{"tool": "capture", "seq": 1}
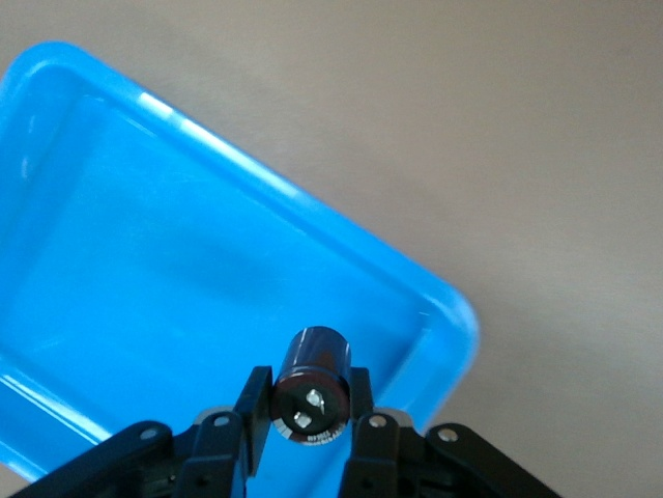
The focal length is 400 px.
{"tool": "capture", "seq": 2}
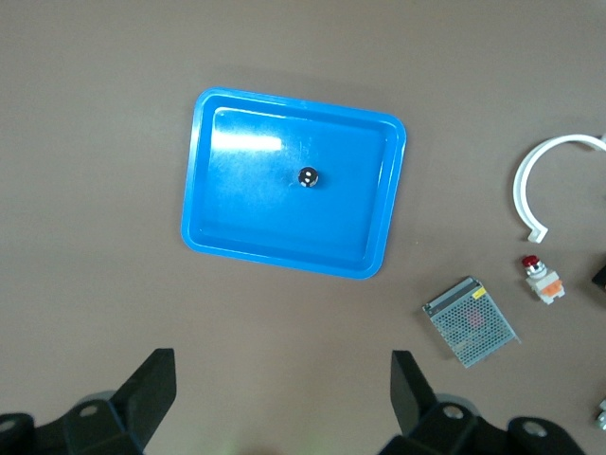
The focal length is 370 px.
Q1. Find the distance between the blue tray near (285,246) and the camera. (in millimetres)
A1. 626

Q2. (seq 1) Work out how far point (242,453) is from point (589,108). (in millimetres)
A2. 273

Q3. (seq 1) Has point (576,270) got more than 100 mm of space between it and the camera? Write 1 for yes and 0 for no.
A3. 1

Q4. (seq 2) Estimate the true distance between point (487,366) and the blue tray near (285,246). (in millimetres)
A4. 417

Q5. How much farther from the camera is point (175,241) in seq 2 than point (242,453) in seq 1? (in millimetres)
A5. 518

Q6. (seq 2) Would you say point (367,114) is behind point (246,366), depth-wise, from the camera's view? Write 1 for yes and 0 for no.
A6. 0

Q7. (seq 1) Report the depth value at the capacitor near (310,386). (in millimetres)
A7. 144

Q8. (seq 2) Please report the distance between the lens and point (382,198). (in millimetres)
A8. 593

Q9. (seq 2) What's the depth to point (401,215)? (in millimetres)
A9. 615

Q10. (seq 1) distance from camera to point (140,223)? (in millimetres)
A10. 276

